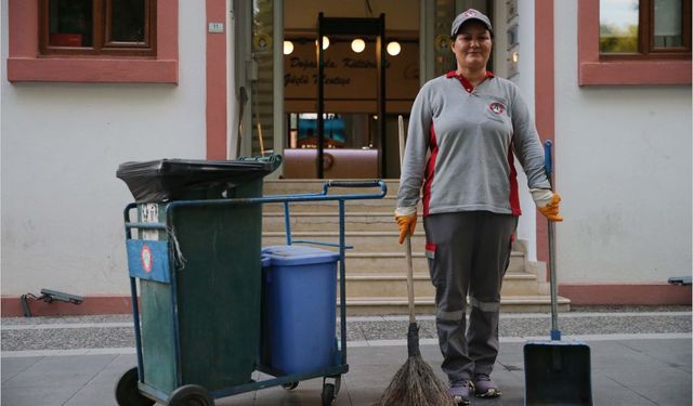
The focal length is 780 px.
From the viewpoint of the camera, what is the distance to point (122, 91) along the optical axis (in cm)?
802

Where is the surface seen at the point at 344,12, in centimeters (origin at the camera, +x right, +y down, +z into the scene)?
(-3, -409, 1684)

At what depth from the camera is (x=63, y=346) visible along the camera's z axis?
6.19 m

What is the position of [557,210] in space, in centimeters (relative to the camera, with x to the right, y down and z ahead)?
(116, 4, 432)

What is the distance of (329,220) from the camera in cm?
891

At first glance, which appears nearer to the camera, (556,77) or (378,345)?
(378,345)

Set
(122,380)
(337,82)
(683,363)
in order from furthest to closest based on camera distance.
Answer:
(337,82), (683,363), (122,380)

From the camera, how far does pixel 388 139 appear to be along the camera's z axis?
1838cm

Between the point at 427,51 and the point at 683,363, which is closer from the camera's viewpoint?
the point at 683,363

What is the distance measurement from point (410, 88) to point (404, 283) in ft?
41.2

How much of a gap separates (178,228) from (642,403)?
106 inches

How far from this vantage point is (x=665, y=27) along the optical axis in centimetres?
860

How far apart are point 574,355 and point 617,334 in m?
2.69

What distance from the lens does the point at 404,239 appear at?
4.40 m

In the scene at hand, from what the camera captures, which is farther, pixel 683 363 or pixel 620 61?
pixel 620 61

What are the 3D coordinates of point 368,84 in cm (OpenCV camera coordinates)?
(57, -301, 2002)

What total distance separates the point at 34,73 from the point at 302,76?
11.8 metres

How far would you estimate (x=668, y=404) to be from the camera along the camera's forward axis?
432 centimetres

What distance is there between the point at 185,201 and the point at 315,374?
1207 mm

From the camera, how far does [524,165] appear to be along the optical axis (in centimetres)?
443

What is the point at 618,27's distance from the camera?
8523mm

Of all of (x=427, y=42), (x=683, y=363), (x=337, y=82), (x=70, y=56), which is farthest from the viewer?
(x=337, y=82)

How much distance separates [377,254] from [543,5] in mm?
3128
